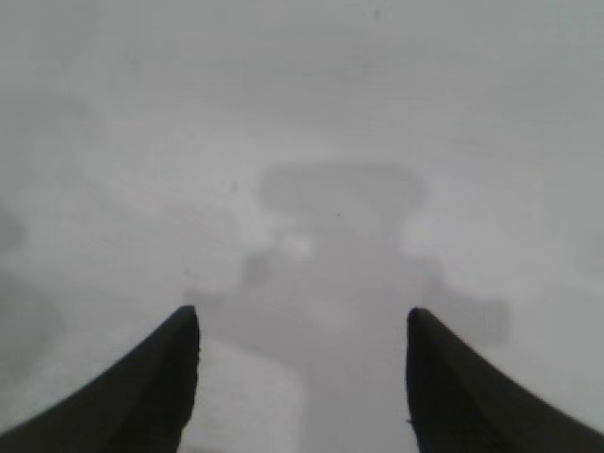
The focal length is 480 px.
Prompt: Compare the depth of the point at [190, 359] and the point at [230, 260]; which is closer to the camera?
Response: The point at [190, 359].

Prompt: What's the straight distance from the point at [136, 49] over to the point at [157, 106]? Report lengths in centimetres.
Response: 3.6 cm.

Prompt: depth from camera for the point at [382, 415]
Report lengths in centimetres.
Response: 25.6 cm.

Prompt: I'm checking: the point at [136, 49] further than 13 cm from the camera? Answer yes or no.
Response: Yes.

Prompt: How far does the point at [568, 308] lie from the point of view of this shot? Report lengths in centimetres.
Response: 25.4 cm.

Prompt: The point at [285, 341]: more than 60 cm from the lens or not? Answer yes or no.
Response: No.

